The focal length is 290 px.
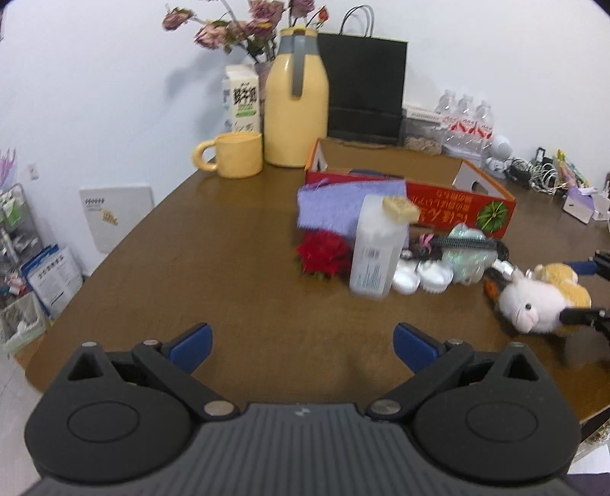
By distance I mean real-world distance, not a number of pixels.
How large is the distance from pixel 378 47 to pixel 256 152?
406 mm

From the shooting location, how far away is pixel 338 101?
634mm

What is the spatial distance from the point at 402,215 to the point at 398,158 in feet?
1.250

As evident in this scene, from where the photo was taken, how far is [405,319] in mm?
250

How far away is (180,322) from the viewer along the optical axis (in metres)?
0.239

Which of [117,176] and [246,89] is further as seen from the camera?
[117,176]

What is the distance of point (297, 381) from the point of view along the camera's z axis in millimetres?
198

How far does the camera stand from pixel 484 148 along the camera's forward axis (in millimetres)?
693

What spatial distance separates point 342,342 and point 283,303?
6.8 centimetres

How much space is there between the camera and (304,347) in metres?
0.224

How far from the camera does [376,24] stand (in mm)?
578

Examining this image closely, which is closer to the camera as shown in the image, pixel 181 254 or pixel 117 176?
pixel 181 254

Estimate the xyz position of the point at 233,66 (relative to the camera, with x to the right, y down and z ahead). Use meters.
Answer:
(-0.170, -0.454, 0.563)

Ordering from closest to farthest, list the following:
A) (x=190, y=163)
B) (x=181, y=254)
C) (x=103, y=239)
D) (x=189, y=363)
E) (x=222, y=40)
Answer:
(x=189, y=363)
(x=181, y=254)
(x=222, y=40)
(x=190, y=163)
(x=103, y=239)

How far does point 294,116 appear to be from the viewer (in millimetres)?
527

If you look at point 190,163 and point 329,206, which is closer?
point 329,206

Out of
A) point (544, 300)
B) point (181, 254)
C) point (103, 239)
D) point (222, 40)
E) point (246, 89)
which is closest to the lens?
point (544, 300)

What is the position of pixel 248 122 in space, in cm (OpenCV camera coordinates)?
(-13.5, -32.0, 62.8)

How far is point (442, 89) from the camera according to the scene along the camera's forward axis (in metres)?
0.659

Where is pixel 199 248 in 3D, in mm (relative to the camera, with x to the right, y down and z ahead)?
(-129, -8, 335)

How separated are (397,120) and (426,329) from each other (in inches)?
22.78

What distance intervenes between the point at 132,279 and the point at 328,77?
2.042 ft

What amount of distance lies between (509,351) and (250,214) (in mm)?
379
